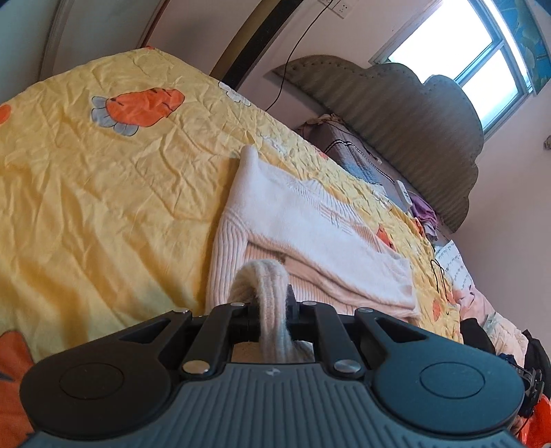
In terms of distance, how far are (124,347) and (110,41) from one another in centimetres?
123.5

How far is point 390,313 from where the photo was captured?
403 millimetres

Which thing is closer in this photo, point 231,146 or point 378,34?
point 231,146

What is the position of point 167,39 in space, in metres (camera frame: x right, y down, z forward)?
(-0.560, -1.028, 1.029)

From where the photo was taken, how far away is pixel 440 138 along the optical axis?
1395 millimetres

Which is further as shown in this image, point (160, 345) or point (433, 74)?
point (433, 74)

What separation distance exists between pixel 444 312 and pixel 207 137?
783 mm

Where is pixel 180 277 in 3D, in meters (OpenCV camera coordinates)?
(-0.084, 0.043, 0.225)

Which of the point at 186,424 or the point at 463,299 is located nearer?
the point at 186,424

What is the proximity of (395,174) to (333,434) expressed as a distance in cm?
171.8

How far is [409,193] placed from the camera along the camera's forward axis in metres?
1.360

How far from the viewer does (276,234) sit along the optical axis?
1.053 feet

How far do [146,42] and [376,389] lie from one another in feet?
5.273

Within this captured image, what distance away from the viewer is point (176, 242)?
0.806ft

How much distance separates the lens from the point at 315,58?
3.671 ft

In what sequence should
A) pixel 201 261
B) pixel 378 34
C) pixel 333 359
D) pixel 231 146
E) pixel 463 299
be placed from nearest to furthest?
pixel 333 359 < pixel 201 261 < pixel 231 146 < pixel 463 299 < pixel 378 34

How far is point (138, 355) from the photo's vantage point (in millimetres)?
60

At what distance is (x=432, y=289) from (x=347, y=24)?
1.296 m

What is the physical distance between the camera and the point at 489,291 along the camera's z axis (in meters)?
1.535

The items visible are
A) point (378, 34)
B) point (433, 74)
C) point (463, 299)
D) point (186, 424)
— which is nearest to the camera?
point (186, 424)

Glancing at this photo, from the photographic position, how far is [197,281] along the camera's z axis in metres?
0.237

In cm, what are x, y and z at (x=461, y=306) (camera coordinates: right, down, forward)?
(77.1, 30.8, 80.9)

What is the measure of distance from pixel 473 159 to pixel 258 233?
6.742 feet
